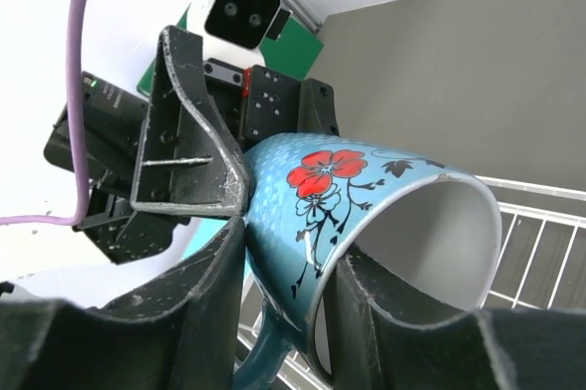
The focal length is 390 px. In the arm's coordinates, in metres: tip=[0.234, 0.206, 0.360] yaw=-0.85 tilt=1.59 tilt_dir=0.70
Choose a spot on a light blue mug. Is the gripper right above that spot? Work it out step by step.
Light blue mug: pixel (331, 192)
Spot straight below the gripper: (534, 389)
Error right in the image ≈ 0.032 m (measured parallel to the ground, though from here the point appears left of the landing spot)
Error up in the image ≈ -0.008 m (measured parallel to the ground, though from here the point appears above the landing spot)
Image right, in the arm's axes = (cos(yaw), sin(yaw)) = (cos(-0.85), sin(-0.85)) = (0.660, -0.751)
Image up, in the arm's axes = (-sin(yaw), cos(yaw)) = (0.751, 0.660)
Move = error right · image right + error up · image up = 0.032 · (0.660, -0.751) + (-0.008) · (0.751, 0.660) = (0.015, -0.029) m
Target = tip + move = (0.234, 0.206) + (0.015, -0.029) = (0.249, 0.177) m
Length of the move = √(0.015² + (-0.029)²) = 0.033 m
Lined up (within 0.02 m)? 0.033 ≥ 0.02, so no
